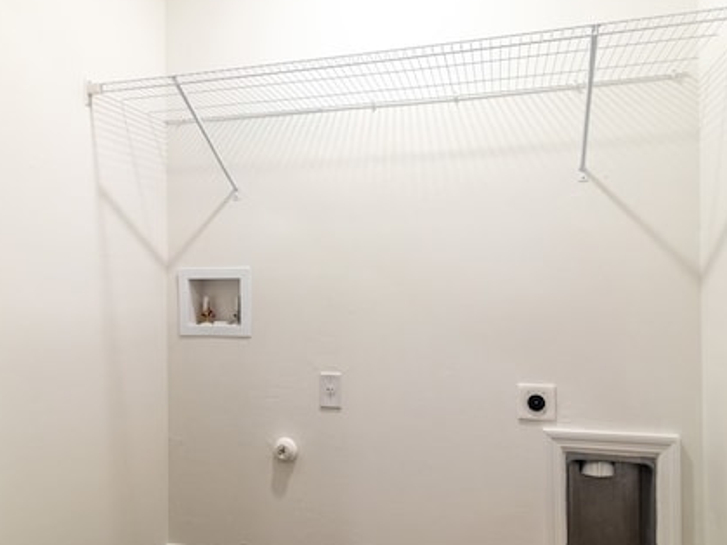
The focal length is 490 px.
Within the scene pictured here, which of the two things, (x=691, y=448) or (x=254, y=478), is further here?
(x=254, y=478)

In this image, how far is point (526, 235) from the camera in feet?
5.31

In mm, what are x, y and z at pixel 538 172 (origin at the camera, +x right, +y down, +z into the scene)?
(559, -317, 1614)

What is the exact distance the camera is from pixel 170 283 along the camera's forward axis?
190 cm

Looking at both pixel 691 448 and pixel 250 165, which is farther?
pixel 250 165

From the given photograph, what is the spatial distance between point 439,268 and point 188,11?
1.38m

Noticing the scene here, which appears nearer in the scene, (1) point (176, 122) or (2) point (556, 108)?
(2) point (556, 108)

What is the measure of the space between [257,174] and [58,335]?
85 cm

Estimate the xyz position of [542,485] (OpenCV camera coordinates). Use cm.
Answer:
(57, 69, 158)

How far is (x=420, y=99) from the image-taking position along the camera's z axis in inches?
66.6

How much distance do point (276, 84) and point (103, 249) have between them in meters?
0.83

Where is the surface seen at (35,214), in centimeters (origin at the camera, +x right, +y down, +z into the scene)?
(-92, -16, 137)

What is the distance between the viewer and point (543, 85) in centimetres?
163

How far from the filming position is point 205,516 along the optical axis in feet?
6.07

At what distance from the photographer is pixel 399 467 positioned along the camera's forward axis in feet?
5.55

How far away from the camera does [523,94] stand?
163cm

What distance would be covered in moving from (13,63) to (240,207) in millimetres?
777

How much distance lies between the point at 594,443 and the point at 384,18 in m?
1.56

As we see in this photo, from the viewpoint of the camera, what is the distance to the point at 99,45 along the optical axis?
5.33 feet

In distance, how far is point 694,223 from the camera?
1.52m

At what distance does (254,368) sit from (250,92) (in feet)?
3.36
